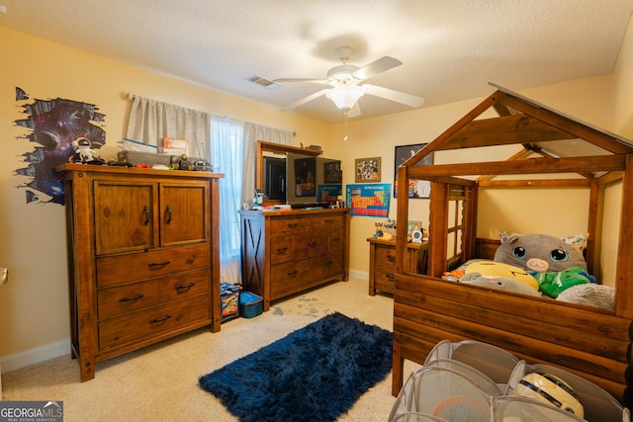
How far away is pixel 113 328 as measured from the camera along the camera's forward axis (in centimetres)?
201

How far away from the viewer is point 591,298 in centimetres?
147

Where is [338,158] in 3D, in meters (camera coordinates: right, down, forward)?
(0.36, -0.84, 4.52)

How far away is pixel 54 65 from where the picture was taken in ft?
6.98

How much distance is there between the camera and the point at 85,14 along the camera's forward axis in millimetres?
1785

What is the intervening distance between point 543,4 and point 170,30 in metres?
2.34

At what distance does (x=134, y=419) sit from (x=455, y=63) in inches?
133

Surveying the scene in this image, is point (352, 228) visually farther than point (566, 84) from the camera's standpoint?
Yes

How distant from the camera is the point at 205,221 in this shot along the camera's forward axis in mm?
2482

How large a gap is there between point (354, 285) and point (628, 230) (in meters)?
3.08

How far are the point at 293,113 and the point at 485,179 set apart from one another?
2531 mm

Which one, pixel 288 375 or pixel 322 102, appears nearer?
pixel 288 375

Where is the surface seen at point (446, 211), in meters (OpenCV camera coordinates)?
(0.94, 0.00, 2.03)

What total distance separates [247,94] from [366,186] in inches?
81.5

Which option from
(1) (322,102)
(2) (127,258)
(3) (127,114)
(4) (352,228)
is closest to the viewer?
(2) (127,258)

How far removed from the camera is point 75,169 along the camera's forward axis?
1806 mm

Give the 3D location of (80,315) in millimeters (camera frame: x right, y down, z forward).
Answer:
(-1560, 693, 1855)

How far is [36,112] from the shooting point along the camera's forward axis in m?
2.06

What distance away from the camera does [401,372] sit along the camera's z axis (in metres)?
1.77

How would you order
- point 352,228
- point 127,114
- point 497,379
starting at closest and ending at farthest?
1. point 497,379
2. point 127,114
3. point 352,228

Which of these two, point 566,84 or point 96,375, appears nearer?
point 96,375

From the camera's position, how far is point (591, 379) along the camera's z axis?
1.19 metres

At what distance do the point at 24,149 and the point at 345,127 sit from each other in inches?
141
